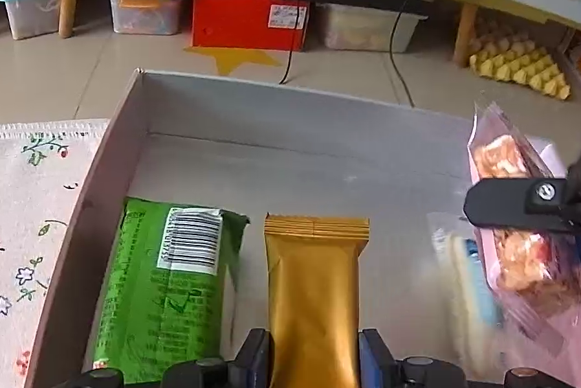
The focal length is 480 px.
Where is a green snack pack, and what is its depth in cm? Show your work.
Pixel: (169, 289)
Endpoints: (106, 286), (234, 305)
Apparent span = sqrt((234 - 106)^2 + (305 - 286)^2) = 129 px
Actual span: about 4.7 cm
Depth = focal length * actual span / apparent span = 480 * 4.7 / 129 = 17.5 cm
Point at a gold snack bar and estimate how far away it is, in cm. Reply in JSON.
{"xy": [314, 308], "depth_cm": 15.5}
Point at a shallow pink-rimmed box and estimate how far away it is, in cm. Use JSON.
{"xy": [104, 179], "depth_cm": 20.0}
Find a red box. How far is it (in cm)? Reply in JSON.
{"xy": [250, 13], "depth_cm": 86.2}
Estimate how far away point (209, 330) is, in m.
0.157
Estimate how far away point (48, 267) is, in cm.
20.4
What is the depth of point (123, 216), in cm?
18.3
